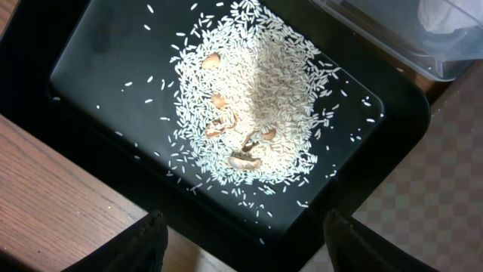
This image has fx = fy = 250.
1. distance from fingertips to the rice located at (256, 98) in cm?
12.3
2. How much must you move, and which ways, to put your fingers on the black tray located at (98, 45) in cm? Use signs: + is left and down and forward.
[11.9, -5.1, 14.1]
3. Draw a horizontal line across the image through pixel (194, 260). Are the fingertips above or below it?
above
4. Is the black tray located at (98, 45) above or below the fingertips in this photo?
above
